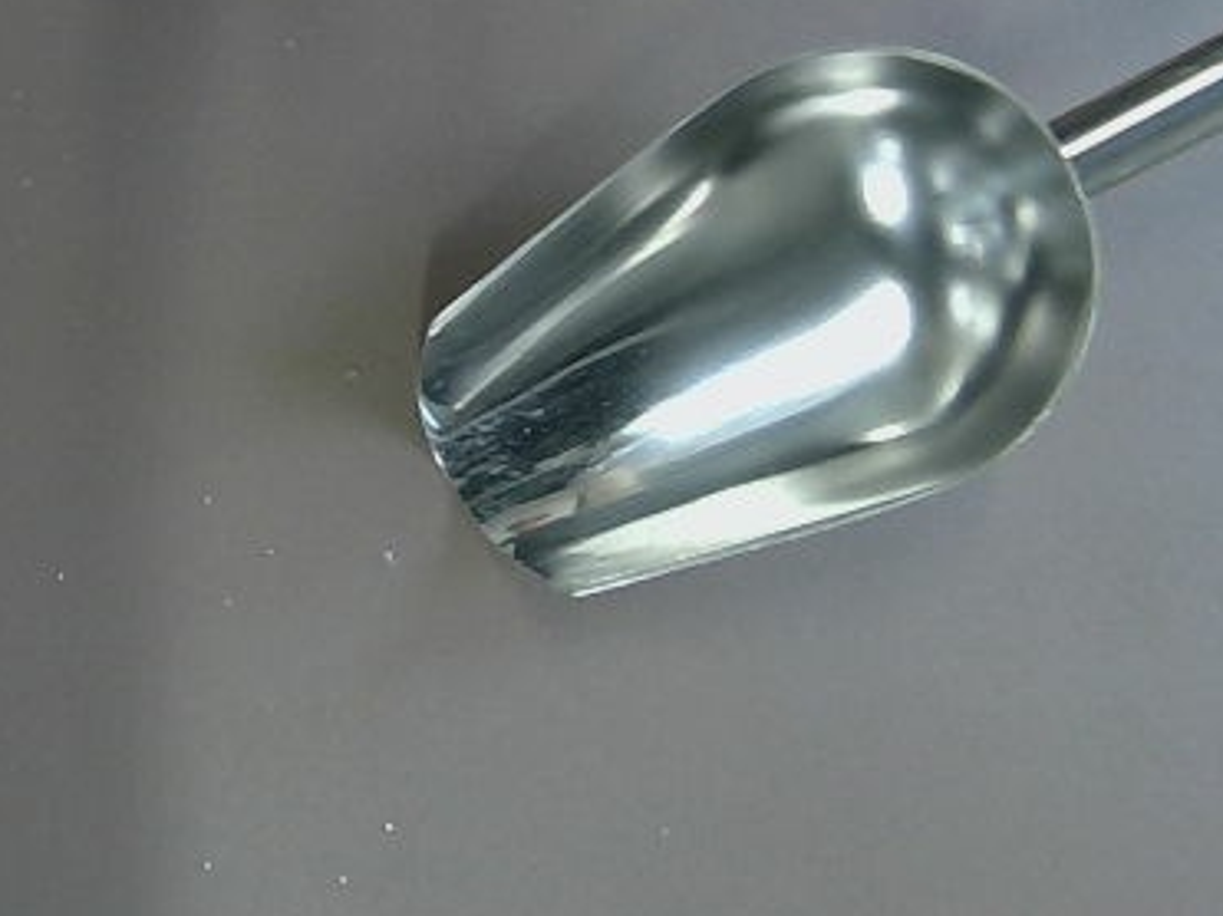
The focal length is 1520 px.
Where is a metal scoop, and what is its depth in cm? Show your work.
Pixel: (822, 304)
Edge pixels: (862, 49), (1069, 371)
Span in the image = sqrt((1069 - 862)^2 + (371 - 49)^2) = 383 px
Real span ≈ 8.1 cm
Depth = focal length * real span / span in the image = 1520 * 8.1 / 383 = 32.1 cm
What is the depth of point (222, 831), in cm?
35.2
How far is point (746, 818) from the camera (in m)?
0.361
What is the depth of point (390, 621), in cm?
35.4
